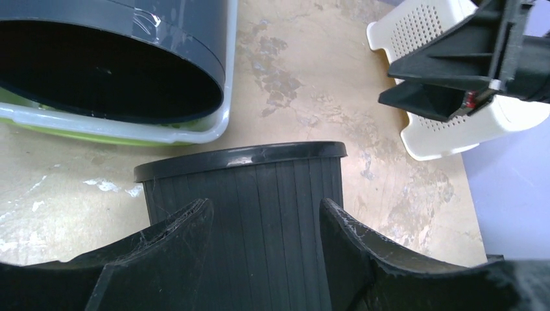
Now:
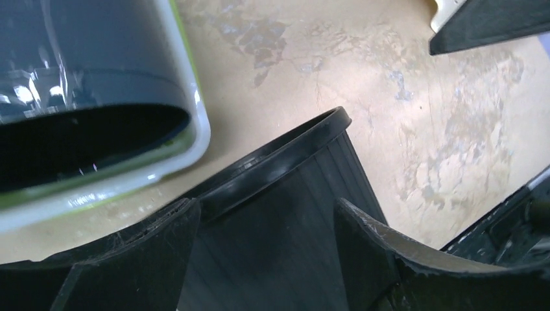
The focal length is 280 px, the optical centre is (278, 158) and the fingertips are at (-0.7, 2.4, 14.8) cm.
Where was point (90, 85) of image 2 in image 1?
[188, 45]
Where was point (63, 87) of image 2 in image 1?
[175, 36]
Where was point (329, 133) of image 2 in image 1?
[328, 150]
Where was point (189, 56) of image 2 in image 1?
[233, 67]
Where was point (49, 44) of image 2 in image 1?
[179, 8]
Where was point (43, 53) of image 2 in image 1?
[173, 11]
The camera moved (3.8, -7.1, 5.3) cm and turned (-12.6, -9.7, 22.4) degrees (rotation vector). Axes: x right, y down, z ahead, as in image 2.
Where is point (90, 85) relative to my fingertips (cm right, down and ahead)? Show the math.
Match in image 1: (188, 45)
Lens distortion: small
Without the rotation = (188, 45) rotated by (12.6, 9.7, -22.4) degrees = (181, 14)
Disparity in x = 181 - 90 = 91 px
Pixels from centre = 181 - 278 = -97 px
Depth = (focal length * move right - pixels from centre * move ahead) / disparity = (280 * 3.8 - (-97) * 5.3) / 91 = (1064 - (-514.1)) / 91 = 1578.1 / 91 = 17.3 cm
Right of the camera: about -11.8 cm
Down from the camera: about -4.6 cm
From the fingertips = (right, down, depth) - fingertips = (-11.8, -4.6, 17.3) - (-0.7, 2.4, 14.8) = (-11.1, -7.0, 2.5) cm
Is that point where the fingertips would close? no
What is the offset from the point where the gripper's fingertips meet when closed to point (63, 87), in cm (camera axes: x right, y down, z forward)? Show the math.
Match in image 1: (175, 36)
Lens distortion: small
Without the rotation = (175, 36) rotated by (12.6, 9.7, -22.4) degrees = (165, 11)
Disparity in x = 165 - 63 = 102 px
Pixels from centre = 165 - 278 = -113 px
Depth = (focal length * move right - pixels from centre * move ahead) / disparity = (280 * 3.8 - (-113) * 5.3) / 102 = (1064 - (-598.9)) / 102 = 1662.9 / 102 = 16.3 cm
Right of the camera: about -12.7 cm
Down from the camera: about -4.2 cm
From the fingertips = (right, down, depth) - fingertips = (-12.7, -4.2, 16.3) - (-0.7, 2.4, 14.8) = (-12.0, -6.6, 1.5) cm
Is that point where the fingertips would close? no
